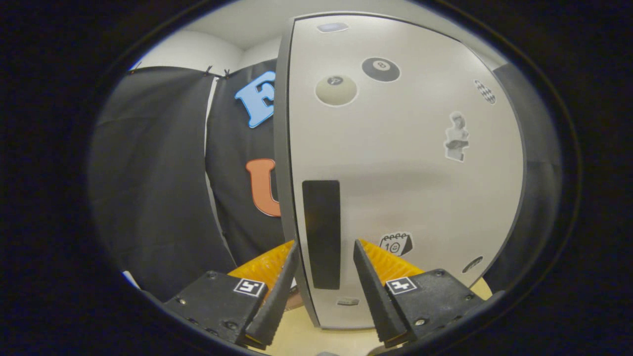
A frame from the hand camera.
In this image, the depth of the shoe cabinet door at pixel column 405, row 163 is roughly 12.9 cm.
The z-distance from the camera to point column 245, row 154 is 81.8 cm.
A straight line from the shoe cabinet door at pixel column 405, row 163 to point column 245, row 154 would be 86.6 cm long.
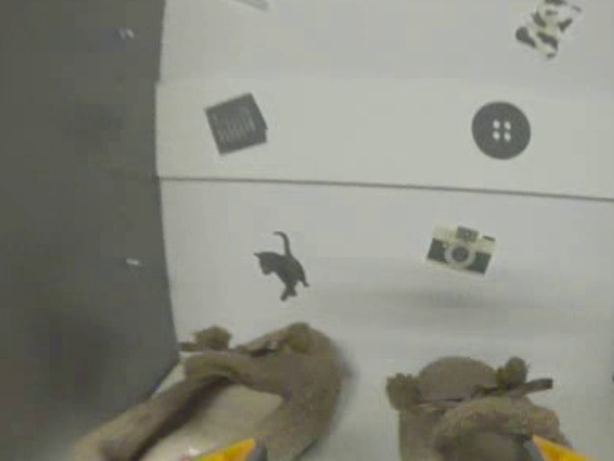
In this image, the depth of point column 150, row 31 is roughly 30.4 cm.
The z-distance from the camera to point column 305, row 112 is 32.3 cm.
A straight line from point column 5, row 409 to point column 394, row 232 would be 26.1 cm long.
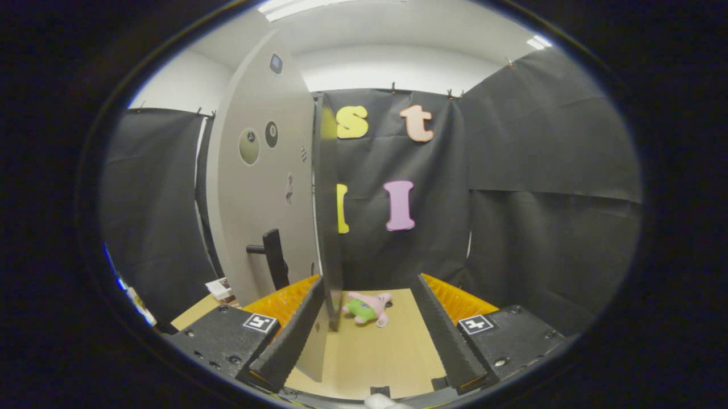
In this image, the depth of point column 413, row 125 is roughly 93.9 cm.
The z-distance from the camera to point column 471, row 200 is 98.5 cm.
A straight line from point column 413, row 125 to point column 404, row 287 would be 113.9 cm long.
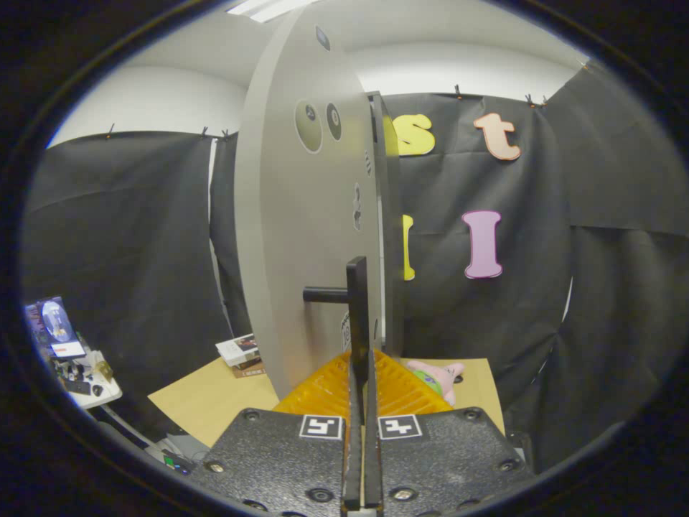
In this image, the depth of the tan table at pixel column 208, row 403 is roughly 53.8 cm.
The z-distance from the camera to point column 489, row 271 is 81.8 cm.
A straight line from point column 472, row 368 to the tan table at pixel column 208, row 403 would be 102.3 cm long.
